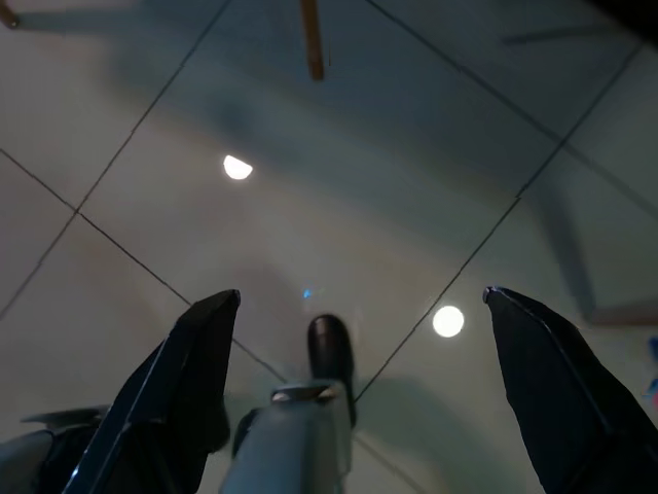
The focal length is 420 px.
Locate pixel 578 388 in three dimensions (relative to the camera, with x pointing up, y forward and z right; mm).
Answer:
(-26, 72, 44)

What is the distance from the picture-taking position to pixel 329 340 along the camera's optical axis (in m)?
0.651

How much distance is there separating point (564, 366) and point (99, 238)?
2.559ft

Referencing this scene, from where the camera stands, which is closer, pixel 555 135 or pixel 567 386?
pixel 567 386

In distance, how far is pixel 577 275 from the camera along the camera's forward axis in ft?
2.110

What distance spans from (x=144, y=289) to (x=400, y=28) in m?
0.631

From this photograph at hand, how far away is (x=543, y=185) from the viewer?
2.181ft

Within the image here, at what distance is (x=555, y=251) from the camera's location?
2.127 feet

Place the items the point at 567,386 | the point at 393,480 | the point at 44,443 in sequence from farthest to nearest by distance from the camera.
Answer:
the point at 393,480 → the point at 44,443 → the point at 567,386

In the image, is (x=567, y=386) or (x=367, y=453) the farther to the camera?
(x=367, y=453)

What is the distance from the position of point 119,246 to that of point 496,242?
24.82 inches

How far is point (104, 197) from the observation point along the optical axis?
726mm

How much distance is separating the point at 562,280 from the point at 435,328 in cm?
21.2

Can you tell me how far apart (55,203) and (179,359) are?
2.639 ft

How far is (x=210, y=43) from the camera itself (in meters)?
0.760

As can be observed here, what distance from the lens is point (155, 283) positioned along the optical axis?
70.2 cm

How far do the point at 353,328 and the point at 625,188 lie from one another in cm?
49.1

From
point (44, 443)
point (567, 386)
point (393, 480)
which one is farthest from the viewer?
point (393, 480)

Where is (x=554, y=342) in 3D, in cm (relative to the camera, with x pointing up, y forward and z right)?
(-2.0, 8.1, 4.5)

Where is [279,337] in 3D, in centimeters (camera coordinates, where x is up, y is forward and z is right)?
(-15.4, 67.3, -8.0)

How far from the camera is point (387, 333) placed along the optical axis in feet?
2.158

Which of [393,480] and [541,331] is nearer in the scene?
[541,331]

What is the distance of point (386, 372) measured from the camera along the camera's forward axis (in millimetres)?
653
